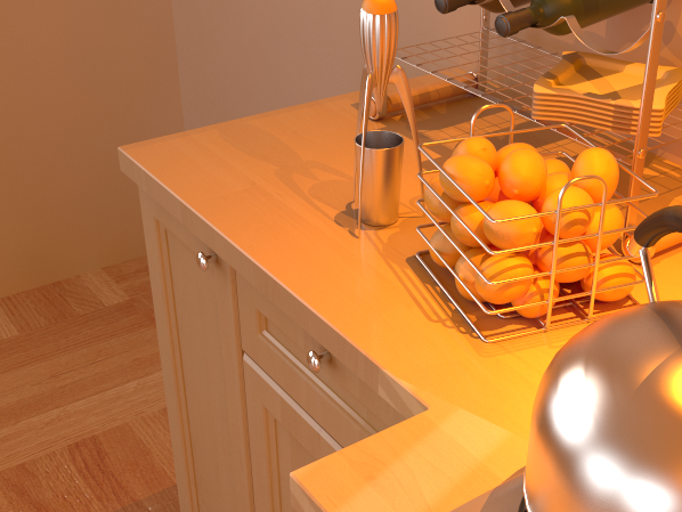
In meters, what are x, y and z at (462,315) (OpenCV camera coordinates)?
(0.13, 0.06, 1.06)

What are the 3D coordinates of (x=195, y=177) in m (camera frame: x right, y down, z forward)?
(-0.19, -0.11, 1.37)

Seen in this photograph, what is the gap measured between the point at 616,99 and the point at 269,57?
1.30 metres

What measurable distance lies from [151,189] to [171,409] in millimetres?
444

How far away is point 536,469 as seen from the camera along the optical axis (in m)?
0.72

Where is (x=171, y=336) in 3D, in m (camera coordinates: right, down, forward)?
(-0.26, 0.12, 1.58)

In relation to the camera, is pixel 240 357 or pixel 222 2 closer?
pixel 240 357

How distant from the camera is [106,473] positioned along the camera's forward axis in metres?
2.17

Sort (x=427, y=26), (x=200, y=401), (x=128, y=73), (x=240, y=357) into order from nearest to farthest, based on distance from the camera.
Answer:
(x=240, y=357) < (x=200, y=401) < (x=427, y=26) < (x=128, y=73)

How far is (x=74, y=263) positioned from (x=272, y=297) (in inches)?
72.6

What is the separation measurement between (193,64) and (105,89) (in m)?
0.24

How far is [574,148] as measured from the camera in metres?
1.44

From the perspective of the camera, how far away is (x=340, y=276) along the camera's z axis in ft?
3.74

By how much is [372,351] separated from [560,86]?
17.5 inches

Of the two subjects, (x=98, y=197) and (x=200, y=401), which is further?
(x=98, y=197)

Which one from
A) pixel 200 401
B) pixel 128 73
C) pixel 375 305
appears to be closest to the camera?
pixel 375 305

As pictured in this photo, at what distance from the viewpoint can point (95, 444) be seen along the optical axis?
226 centimetres

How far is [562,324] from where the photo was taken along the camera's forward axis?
40.8 inches

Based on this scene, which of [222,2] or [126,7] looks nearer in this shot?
[222,2]

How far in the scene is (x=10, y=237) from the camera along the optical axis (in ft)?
9.01

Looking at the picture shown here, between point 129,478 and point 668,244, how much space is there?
1383 millimetres

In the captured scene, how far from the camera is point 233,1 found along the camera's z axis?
7.91 feet

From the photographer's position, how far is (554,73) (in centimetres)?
124
